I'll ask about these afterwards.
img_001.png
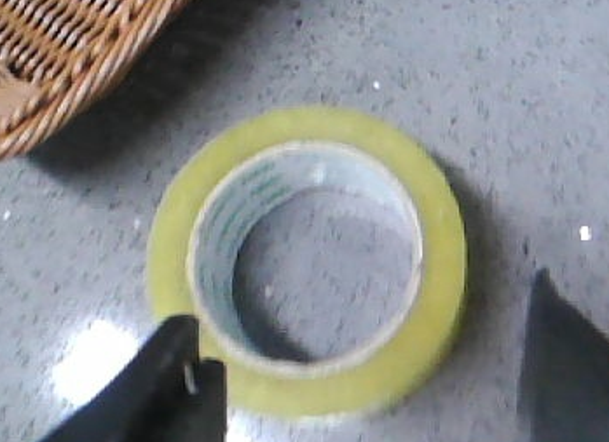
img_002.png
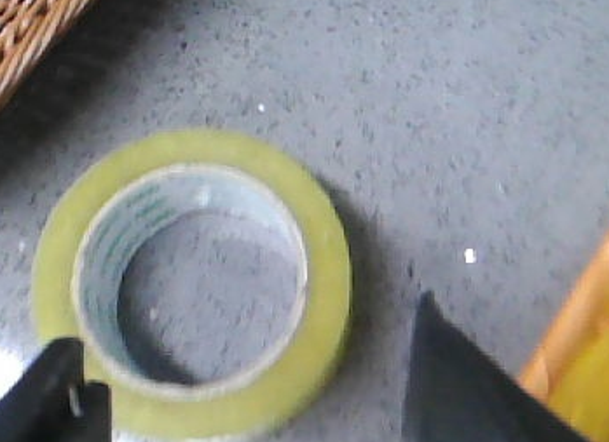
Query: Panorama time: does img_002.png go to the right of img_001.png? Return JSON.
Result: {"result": "yes"}
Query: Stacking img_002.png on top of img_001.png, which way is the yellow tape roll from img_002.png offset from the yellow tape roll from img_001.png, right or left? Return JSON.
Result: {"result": "left"}
